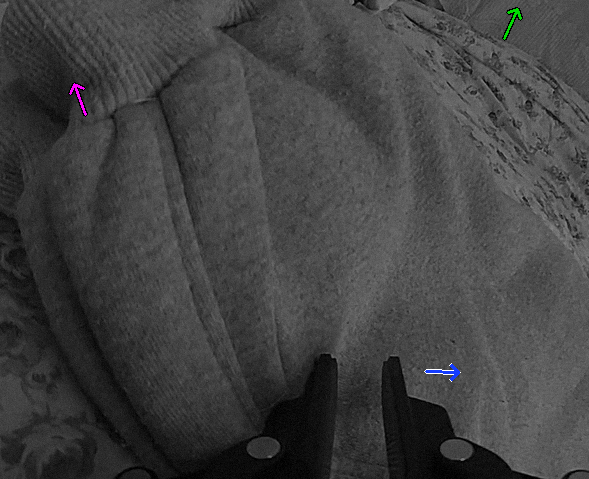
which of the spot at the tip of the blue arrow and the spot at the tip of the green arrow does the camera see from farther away The spot at the tip of the green arrow
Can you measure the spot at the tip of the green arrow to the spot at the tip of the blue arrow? Approx. 84.4 cm
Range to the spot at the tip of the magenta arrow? Approx. 7.9 cm
